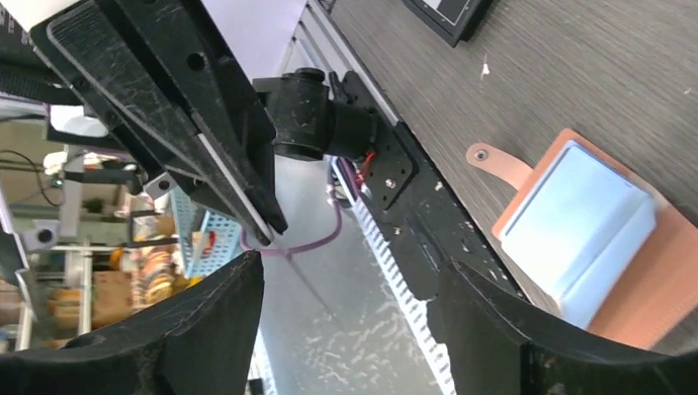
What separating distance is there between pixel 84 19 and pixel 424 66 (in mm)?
353

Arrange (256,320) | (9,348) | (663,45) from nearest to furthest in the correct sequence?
(256,320)
(663,45)
(9,348)

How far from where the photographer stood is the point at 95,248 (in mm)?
4125

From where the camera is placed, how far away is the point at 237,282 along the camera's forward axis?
0.381 feet

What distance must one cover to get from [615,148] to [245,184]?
0.255 meters

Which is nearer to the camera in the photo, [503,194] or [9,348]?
[503,194]

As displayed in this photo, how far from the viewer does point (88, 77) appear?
0.591 ft

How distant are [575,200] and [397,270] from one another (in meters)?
0.217

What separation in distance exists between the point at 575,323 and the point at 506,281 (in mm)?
80

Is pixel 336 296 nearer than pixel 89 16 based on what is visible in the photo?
No

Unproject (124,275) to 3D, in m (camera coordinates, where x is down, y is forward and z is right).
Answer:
(0.716, 3.992, -2.038)

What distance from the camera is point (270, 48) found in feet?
2.455

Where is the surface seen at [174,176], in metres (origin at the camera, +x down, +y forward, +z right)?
(-0.010, 0.223, -0.088)

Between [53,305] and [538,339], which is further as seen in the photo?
[53,305]

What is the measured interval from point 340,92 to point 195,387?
0.534 meters

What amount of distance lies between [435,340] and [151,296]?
142.42 inches

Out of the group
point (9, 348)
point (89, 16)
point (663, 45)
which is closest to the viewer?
point (89, 16)

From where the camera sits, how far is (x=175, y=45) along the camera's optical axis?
0.187 meters

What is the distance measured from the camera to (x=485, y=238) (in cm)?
38.7

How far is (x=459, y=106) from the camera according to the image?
0.421 meters

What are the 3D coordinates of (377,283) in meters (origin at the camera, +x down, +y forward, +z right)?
(0.098, 0.499, 0.033)

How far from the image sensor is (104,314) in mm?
3712

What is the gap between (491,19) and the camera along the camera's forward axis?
397 millimetres
